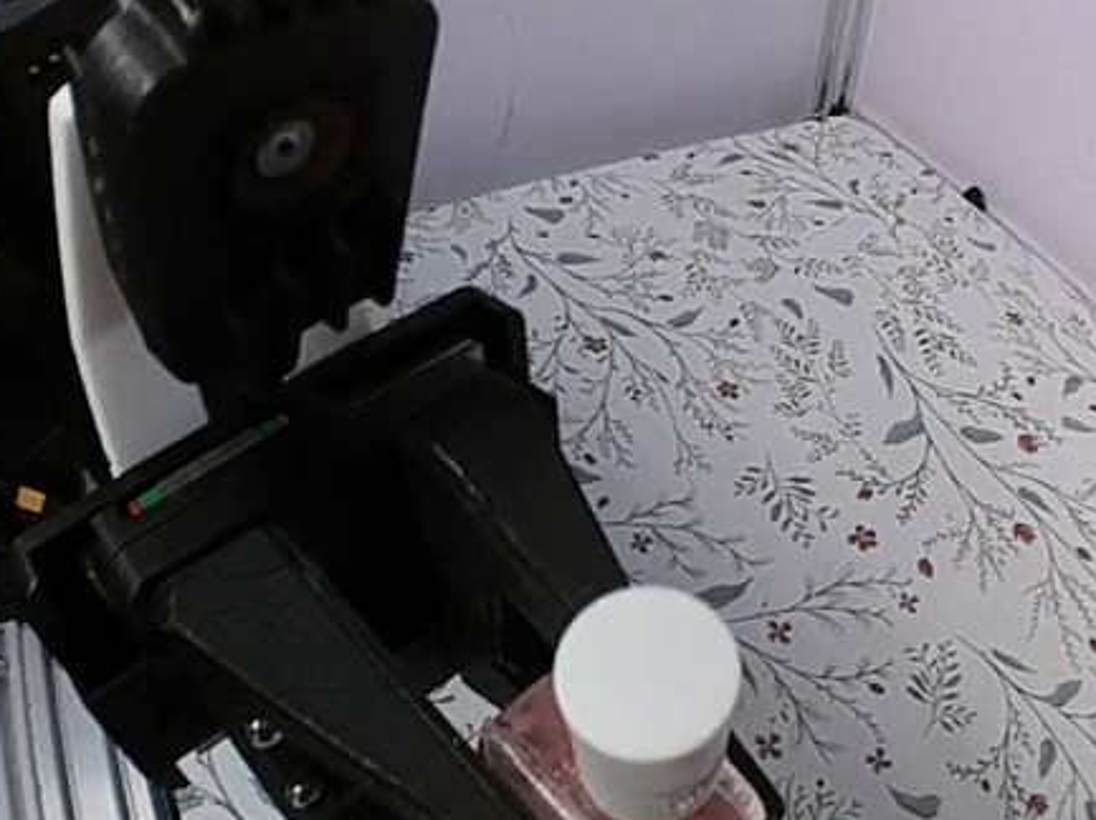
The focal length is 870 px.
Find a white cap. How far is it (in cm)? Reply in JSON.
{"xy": [646, 661], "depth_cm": 6.8}
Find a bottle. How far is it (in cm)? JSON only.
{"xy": [613, 745], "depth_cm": 6.5}
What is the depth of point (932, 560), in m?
0.440
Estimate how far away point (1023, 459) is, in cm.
48.4
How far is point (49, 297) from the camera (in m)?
0.157
